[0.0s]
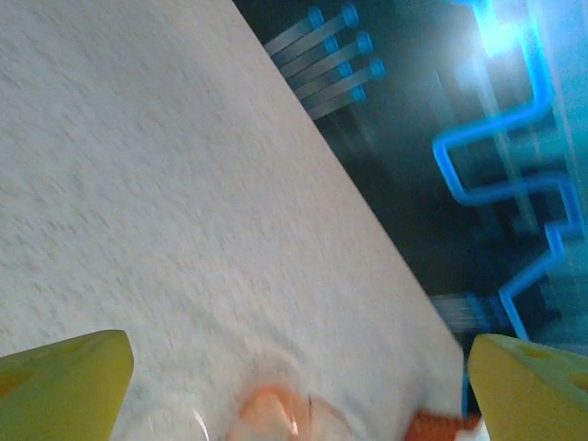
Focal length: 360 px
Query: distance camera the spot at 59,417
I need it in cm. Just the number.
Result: 6.8
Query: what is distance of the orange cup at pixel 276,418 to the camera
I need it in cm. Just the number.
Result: 38.2
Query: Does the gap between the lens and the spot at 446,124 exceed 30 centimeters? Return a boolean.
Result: true
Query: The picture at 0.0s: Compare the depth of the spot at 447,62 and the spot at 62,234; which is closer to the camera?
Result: spot at 62,234
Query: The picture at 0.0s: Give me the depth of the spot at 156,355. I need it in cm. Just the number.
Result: 29.5
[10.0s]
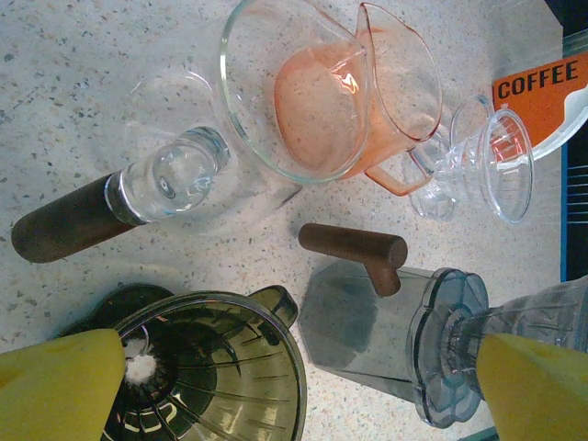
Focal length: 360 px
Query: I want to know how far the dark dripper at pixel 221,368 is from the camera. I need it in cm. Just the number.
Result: 18.7
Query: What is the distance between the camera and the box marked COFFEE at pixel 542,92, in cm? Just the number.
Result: 44.3
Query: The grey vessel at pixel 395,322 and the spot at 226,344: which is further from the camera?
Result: grey vessel at pixel 395,322
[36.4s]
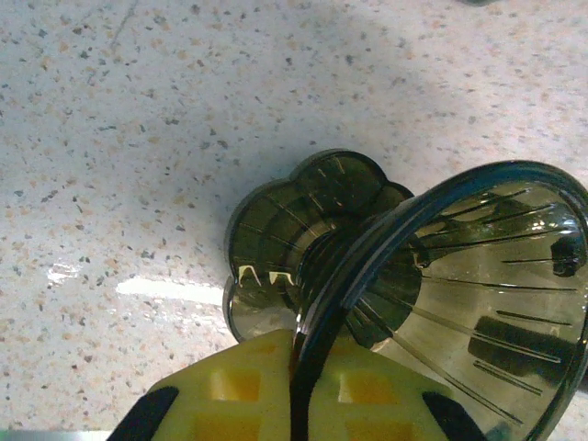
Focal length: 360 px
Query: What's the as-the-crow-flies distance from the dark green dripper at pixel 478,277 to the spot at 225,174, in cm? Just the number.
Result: 10.9
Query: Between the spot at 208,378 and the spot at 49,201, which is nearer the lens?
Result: spot at 208,378
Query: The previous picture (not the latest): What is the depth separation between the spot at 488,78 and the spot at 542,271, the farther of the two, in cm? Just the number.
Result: 9.4
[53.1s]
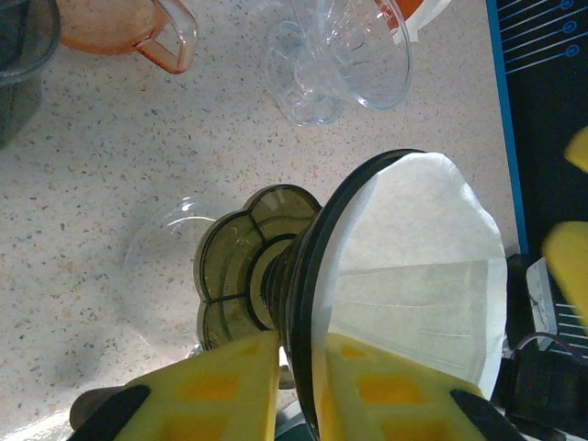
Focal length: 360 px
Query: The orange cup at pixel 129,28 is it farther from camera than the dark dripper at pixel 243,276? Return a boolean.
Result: true
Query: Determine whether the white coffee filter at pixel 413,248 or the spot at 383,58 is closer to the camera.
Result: white coffee filter at pixel 413,248
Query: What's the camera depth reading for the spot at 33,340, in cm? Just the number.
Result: 20.3
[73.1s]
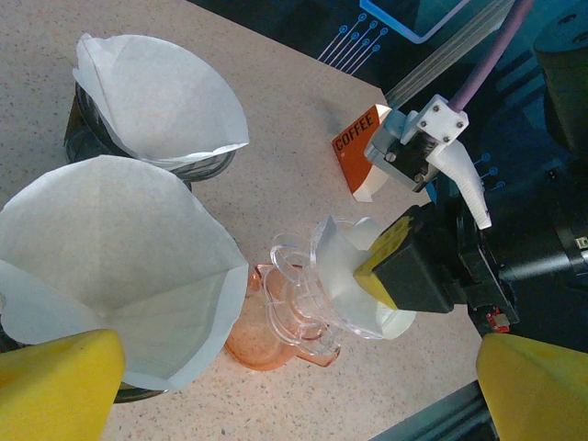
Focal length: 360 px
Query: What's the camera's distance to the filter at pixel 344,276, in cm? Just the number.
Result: 26.4
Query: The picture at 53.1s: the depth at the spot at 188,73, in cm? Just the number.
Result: 26.8
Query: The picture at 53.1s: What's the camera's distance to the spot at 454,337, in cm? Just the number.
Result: 14.5
